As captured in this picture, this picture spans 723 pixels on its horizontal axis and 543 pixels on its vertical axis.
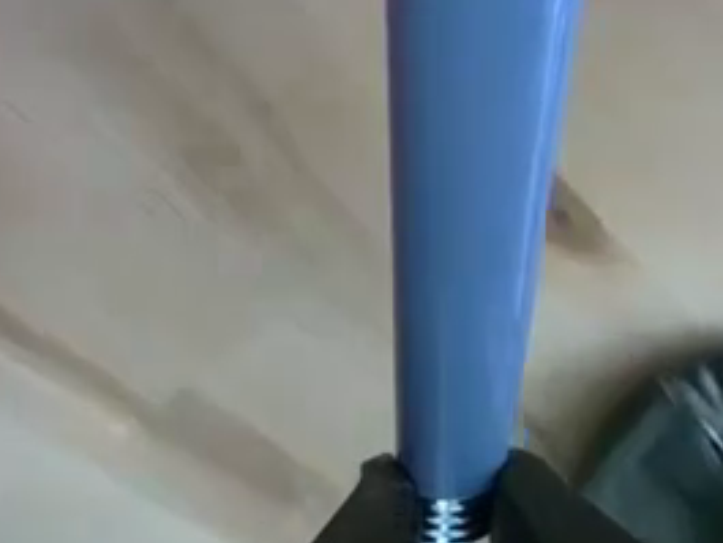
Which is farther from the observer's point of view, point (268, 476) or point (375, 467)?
point (268, 476)

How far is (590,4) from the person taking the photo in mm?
118

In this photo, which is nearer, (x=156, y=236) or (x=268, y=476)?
(x=156, y=236)

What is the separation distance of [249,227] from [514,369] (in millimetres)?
50

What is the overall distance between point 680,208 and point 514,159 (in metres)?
0.063

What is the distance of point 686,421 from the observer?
0.476 ft

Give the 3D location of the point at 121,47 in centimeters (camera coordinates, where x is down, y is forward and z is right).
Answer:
(-2.8, 11.5, -3.1)

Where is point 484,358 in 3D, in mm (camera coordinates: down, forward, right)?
(9, 93, 13)

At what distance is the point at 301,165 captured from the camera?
0.126 meters

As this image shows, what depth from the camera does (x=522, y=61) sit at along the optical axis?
0.254 ft

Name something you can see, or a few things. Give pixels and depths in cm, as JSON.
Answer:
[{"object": "blue-handled utensil", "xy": [484, 140], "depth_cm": 8.1}, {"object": "metal spoon", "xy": [707, 454], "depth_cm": 14.6}]

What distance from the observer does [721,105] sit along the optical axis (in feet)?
0.416

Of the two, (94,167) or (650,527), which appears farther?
(650,527)

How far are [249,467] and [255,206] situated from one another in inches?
1.99

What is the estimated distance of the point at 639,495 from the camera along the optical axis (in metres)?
0.147

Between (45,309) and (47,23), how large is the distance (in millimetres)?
43

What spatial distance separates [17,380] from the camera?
5.51 inches

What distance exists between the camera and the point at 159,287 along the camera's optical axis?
134mm
